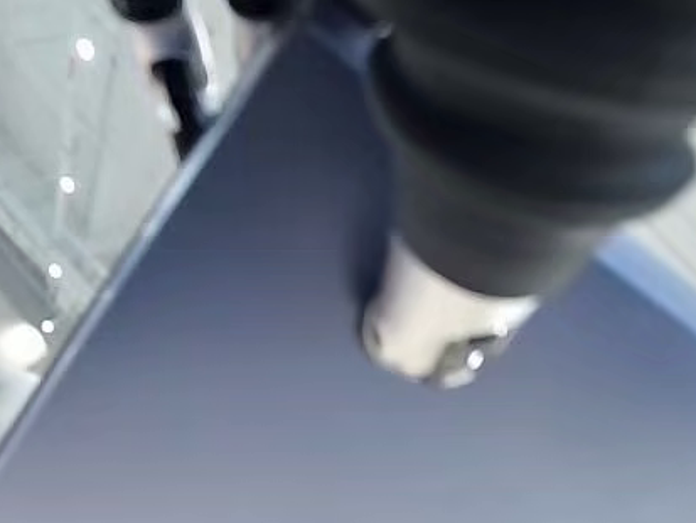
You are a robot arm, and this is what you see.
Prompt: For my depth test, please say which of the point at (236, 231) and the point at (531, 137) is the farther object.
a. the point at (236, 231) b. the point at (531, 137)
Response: a

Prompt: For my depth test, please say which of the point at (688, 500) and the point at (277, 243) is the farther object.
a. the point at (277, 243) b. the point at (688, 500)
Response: b

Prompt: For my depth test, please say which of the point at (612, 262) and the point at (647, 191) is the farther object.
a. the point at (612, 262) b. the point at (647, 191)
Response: a

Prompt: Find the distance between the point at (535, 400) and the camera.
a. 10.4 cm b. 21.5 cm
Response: a

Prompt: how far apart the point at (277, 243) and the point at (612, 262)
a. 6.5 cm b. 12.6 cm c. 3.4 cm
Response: a

